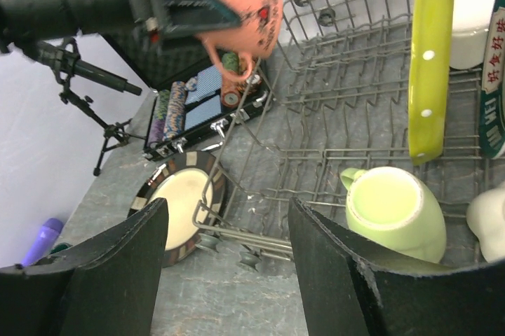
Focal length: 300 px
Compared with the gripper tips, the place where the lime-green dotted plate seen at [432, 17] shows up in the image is higher.
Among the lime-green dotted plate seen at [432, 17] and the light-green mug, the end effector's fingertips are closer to the light-green mug.
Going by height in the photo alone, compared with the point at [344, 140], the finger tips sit lower.
